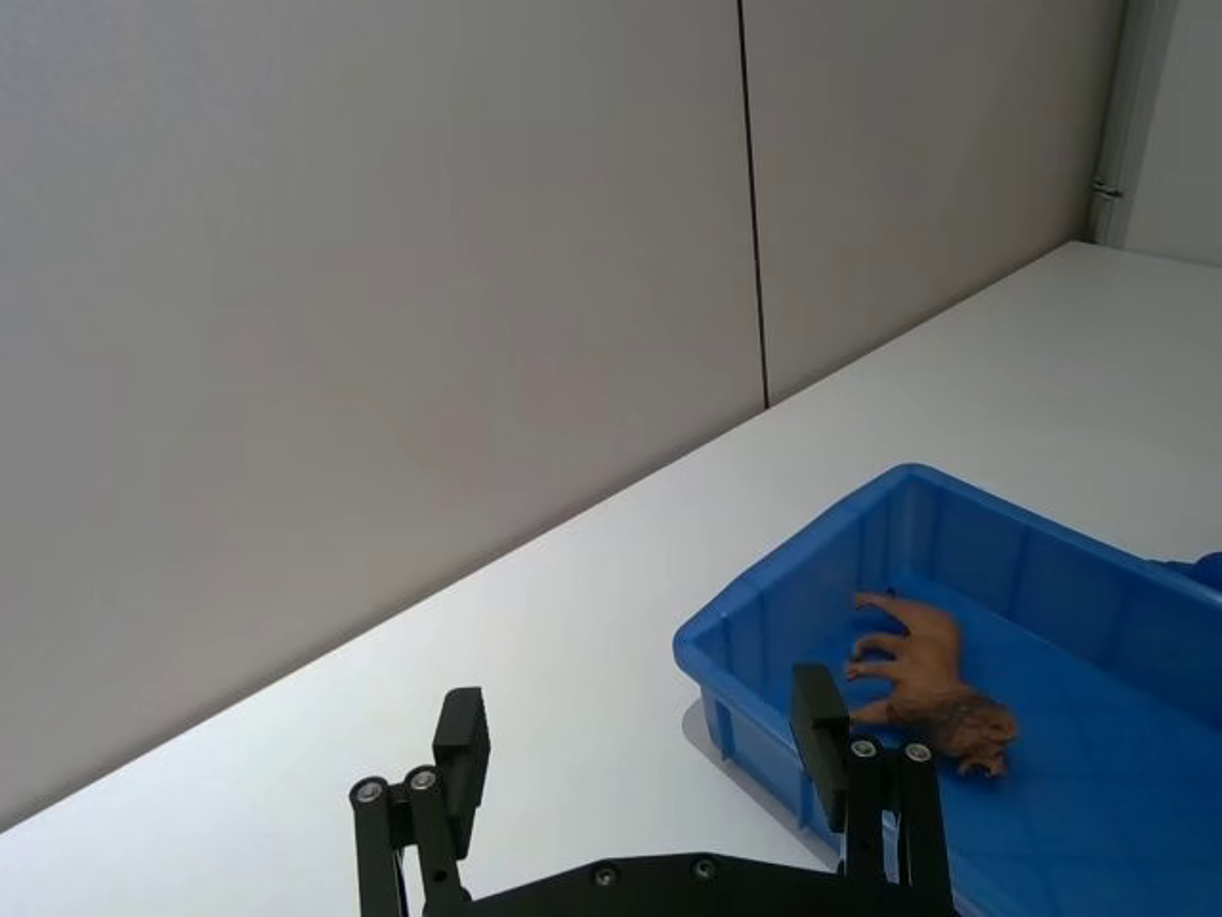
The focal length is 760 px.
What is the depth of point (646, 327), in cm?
50.0
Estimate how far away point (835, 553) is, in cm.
36.8
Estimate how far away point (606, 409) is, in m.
0.51
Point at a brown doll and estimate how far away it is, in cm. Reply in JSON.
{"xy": [969, 726], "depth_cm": 30.7}
